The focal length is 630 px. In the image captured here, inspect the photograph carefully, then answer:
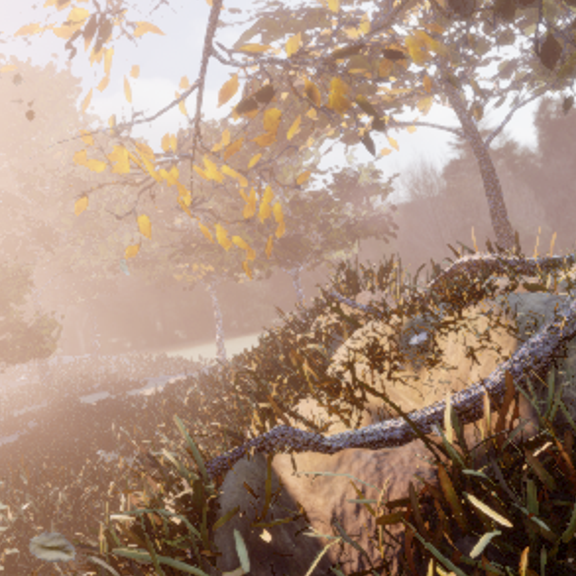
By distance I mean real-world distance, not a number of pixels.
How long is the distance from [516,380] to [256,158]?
1390cm

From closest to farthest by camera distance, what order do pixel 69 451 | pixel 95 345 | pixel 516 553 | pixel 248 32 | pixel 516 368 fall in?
pixel 516 553 < pixel 516 368 < pixel 69 451 < pixel 248 32 < pixel 95 345

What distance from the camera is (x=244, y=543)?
592 cm

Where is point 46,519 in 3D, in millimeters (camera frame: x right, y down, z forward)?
(-6336, 5733, 17231)

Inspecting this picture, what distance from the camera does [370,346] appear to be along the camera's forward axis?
10.5 meters

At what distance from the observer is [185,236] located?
4870cm

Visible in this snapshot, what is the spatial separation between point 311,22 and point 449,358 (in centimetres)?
2501

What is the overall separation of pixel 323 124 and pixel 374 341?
22.5m

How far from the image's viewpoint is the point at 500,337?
8068mm

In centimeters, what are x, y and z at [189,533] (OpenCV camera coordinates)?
(-92, 207, 608)

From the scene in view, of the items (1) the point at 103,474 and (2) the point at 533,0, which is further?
(1) the point at 103,474

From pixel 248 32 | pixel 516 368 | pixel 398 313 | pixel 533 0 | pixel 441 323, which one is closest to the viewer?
pixel 516 368

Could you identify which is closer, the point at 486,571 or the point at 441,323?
the point at 486,571

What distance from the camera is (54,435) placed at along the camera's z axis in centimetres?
2961

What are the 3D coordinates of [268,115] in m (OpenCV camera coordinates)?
(-0.63, -5.31, 18.43)

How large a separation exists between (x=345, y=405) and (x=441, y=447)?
2.23 meters

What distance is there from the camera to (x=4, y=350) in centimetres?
3364

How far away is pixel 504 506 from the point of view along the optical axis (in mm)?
5938

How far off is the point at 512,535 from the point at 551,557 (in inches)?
29.0

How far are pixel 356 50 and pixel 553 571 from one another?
1363 centimetres

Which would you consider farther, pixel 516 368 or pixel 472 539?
pixel 516 368

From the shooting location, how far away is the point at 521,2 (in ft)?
47.3

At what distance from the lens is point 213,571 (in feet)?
19.7
